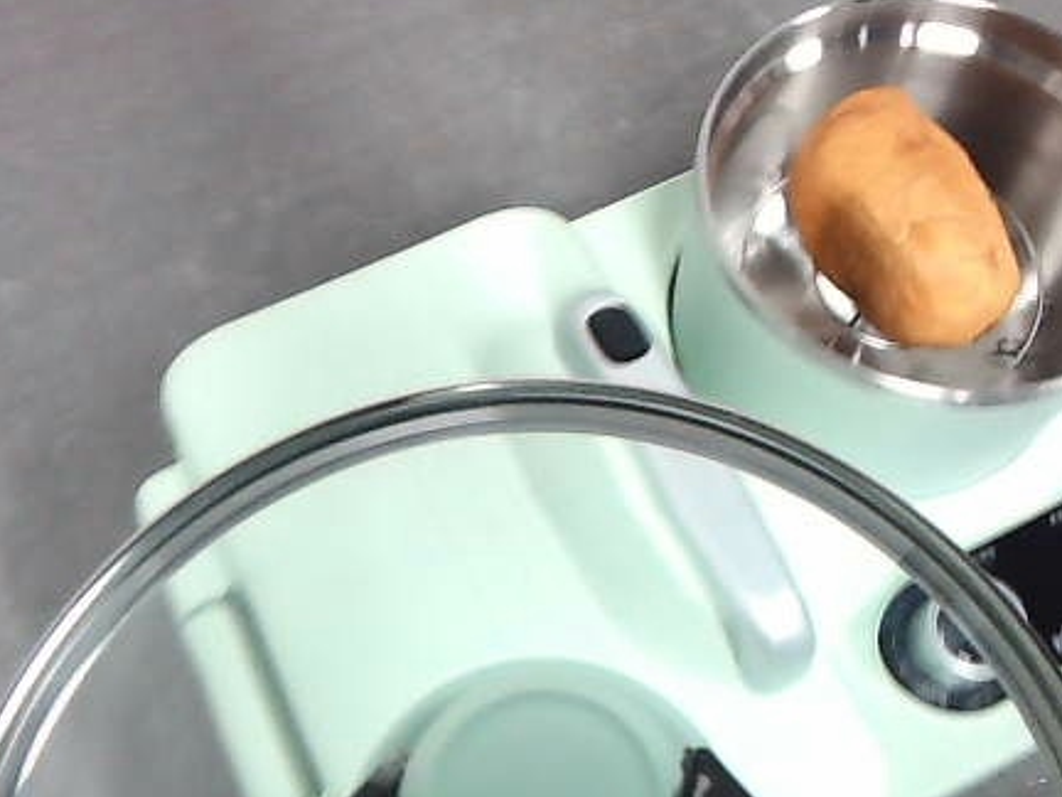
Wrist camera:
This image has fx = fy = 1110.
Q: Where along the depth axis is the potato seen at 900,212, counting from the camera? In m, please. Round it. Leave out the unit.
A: 0.36
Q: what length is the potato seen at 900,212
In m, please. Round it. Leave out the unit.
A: 0.09
